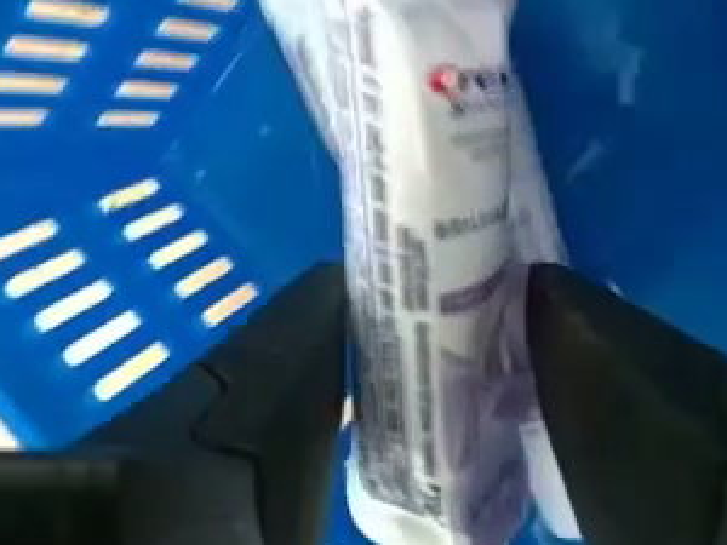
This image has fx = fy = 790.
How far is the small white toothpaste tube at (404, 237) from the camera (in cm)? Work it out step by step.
Actual size ≈ 2.0 cm
Opposite edges: (346, 238), (513, 236)
Size in pixels = √((513 - 346)² + (238 - 236)²) = 167 px
Depth = focal length · actual size / size in pixels = 790 · 2.0 / 167 = 9.5 cm
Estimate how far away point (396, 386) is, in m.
0.092
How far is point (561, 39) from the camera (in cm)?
12.2
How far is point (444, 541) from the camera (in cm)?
9.7
